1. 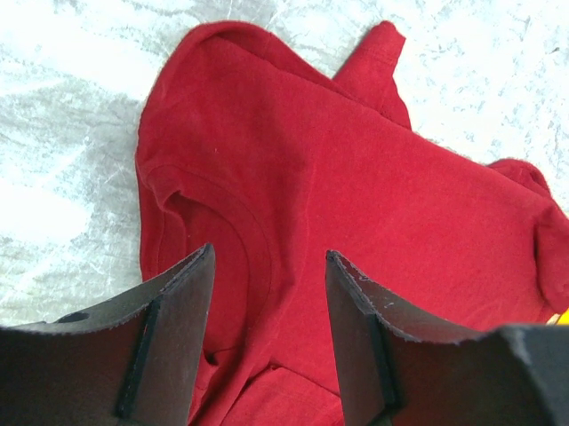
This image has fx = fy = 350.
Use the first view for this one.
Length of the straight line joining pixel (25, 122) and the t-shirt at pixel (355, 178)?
approx. 23.6 centimetres

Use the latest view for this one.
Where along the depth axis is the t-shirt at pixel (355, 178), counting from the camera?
approx. 29.9 centimetres

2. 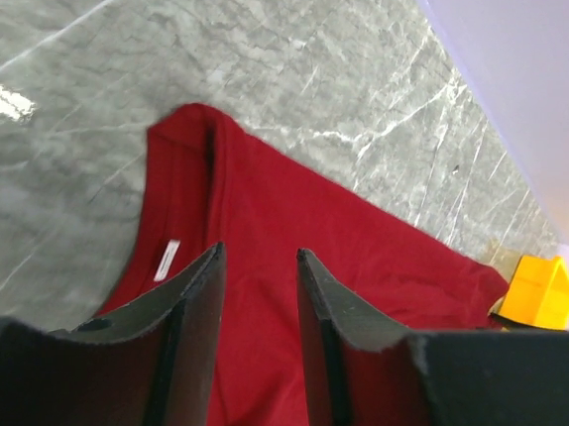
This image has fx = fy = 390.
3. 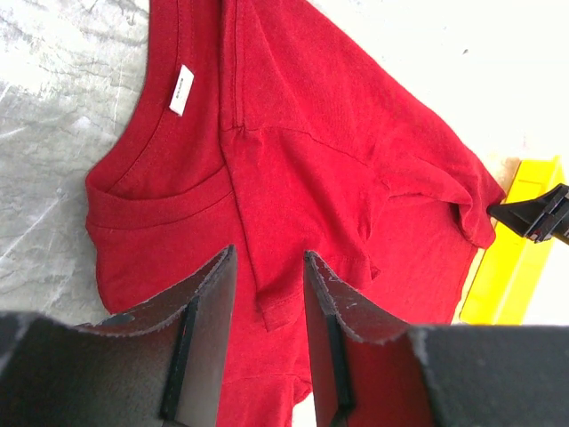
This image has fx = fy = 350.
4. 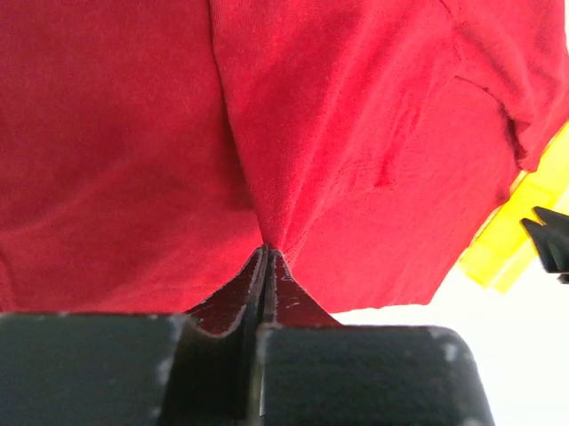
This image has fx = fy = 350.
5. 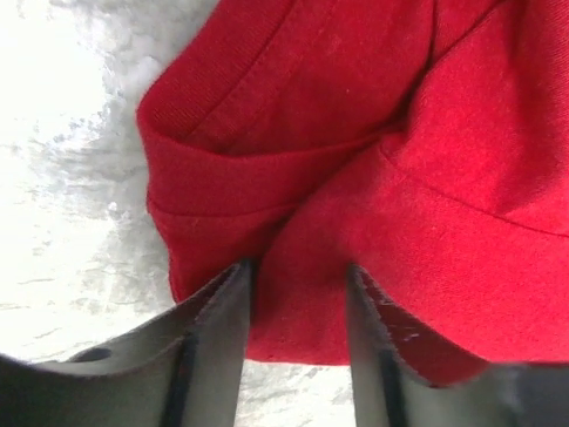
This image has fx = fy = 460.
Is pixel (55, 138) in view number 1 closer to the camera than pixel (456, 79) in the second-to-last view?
yes

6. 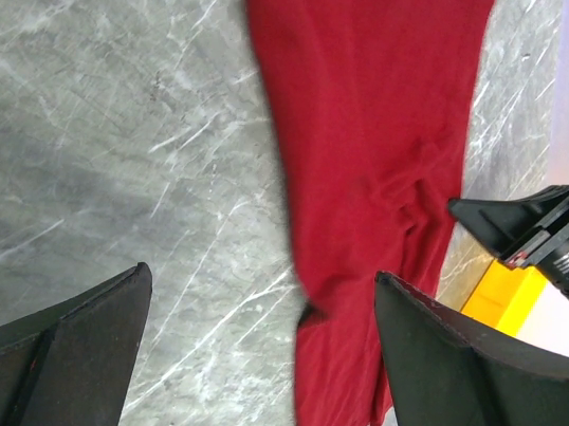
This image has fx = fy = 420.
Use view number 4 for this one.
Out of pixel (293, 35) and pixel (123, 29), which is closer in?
pixel (123, 29)

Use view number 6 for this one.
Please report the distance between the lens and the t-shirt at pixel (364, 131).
approx. 29.9 centimetres

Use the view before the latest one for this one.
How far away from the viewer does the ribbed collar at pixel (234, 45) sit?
approx. 11.2 centimetres

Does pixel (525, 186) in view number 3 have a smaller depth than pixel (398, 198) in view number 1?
no

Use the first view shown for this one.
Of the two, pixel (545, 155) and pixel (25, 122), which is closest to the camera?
pixel (25, 122)

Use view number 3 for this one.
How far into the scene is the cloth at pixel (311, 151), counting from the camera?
approx. 29.2 centimetres

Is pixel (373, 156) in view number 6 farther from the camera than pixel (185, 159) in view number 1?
yes

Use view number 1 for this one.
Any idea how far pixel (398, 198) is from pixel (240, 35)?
approx. 19.6 centimetres

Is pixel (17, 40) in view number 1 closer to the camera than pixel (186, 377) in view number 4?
no

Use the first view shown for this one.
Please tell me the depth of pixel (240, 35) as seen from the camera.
approx. 22.8 centimetres

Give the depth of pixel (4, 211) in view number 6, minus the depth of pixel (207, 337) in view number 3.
6.3 centimetres

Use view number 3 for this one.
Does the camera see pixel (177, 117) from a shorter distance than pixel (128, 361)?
no

